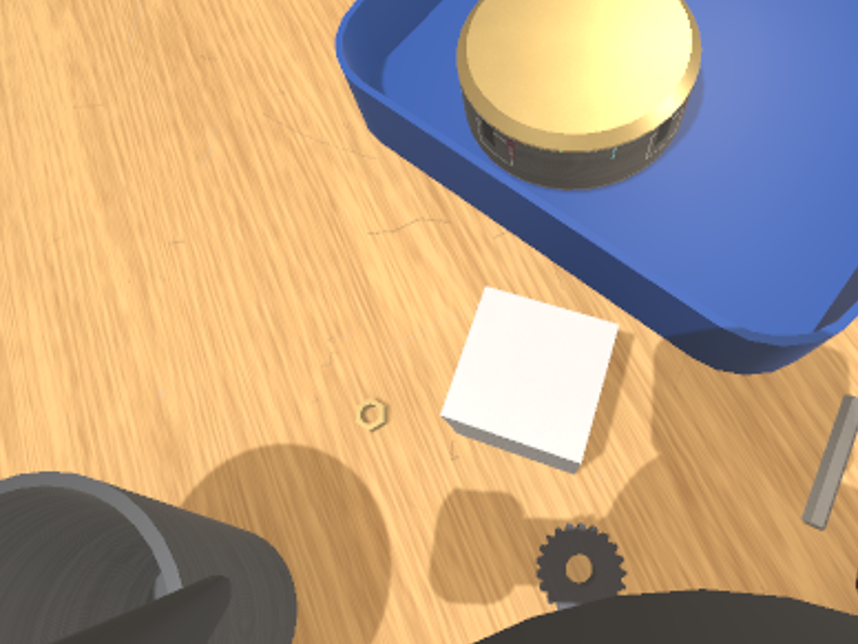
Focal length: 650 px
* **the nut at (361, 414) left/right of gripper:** left
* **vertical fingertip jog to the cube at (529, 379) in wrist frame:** 0.7 inches up
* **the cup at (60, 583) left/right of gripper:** left
